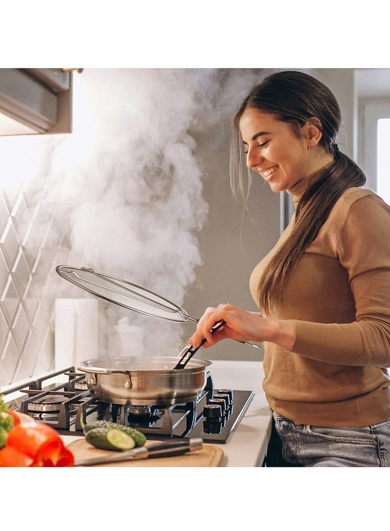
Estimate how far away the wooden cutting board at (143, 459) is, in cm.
69.3
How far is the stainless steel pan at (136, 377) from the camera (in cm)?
82.7
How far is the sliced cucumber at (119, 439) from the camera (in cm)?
70.2
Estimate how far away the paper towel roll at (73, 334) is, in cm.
134.6
